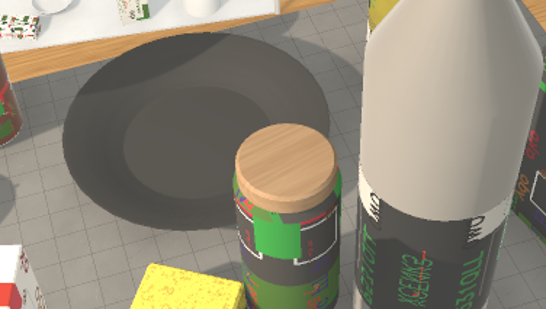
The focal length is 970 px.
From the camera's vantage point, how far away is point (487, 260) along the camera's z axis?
567 millimetres

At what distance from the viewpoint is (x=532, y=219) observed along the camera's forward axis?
69.5 centimetres

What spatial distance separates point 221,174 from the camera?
74.3 centimetres

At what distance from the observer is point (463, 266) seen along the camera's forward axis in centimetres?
55.5

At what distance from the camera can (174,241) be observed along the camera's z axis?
708 millimetres

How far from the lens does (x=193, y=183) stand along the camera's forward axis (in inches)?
29.06

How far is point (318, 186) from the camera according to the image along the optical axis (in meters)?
0.552

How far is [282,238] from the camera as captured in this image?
571 mm
